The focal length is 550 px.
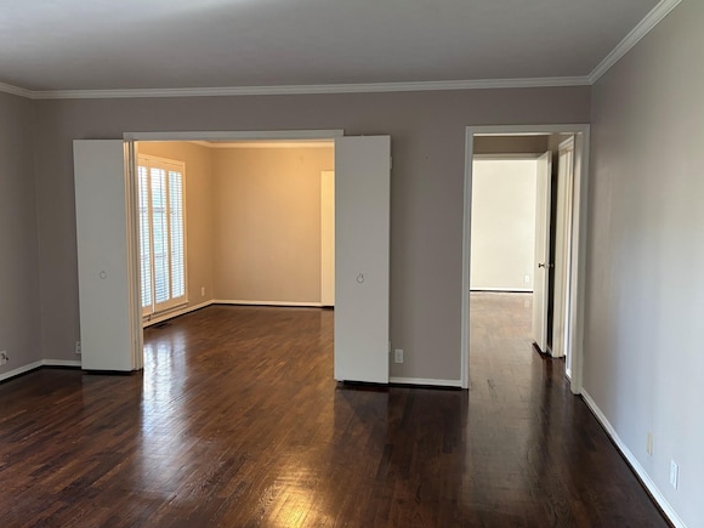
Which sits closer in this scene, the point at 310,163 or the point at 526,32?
the point at 526,32

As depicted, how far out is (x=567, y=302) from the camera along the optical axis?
4905mm

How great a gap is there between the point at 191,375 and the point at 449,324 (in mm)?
2438

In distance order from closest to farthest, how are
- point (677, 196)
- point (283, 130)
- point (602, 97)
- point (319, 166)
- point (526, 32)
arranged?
point (677, 196) < point (526, 32) < point (602, 97) < point (283, 130) < point (319, 166)

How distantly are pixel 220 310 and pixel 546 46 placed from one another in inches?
252

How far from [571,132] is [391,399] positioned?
2659 millimetres

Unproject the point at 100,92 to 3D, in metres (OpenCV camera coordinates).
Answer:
(-2.33, -1.59, 5.06)

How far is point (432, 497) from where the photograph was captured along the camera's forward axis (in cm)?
295

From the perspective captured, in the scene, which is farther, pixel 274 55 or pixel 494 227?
pixel 494 227

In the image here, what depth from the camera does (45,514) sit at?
2785 millimetres

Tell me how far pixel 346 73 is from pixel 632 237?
2.42 m

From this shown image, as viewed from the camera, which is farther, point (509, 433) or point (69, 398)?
point (69, 398)

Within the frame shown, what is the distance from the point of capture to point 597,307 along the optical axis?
408 cm

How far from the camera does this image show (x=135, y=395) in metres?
4.59

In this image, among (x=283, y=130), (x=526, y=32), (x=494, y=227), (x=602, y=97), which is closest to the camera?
(x=526, y=32)

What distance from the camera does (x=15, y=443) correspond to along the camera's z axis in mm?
3626

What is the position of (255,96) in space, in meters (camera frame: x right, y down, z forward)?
(-0.86, -1.50, 4.88)

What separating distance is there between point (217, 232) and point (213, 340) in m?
2.90

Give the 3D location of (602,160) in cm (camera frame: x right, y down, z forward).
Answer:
(186, -77, 406)

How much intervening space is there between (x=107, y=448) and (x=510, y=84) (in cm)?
405

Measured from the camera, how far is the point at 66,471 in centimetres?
324

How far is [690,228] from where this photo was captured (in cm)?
251

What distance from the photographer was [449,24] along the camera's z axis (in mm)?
3183
